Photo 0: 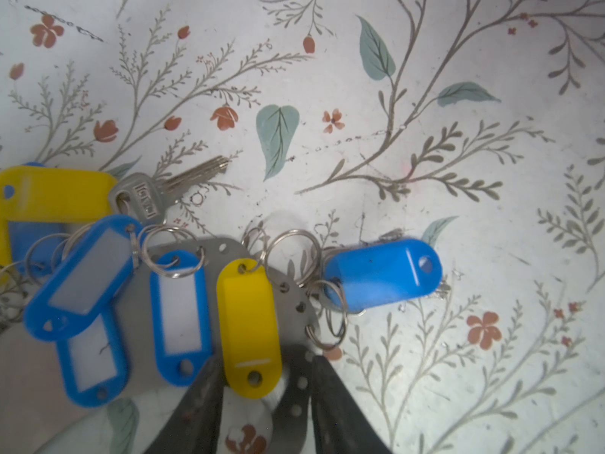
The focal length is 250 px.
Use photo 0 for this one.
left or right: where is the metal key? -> Left
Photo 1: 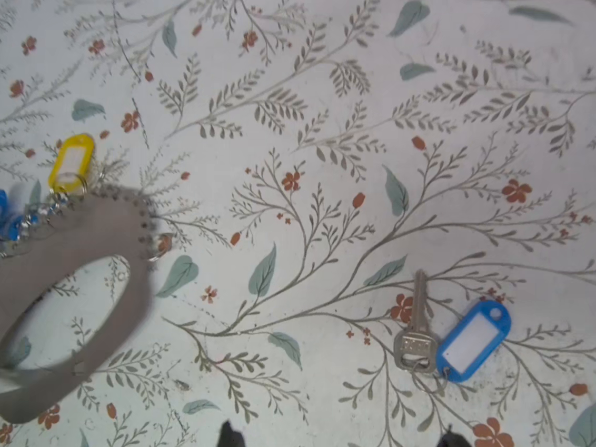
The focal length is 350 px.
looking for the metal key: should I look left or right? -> Right
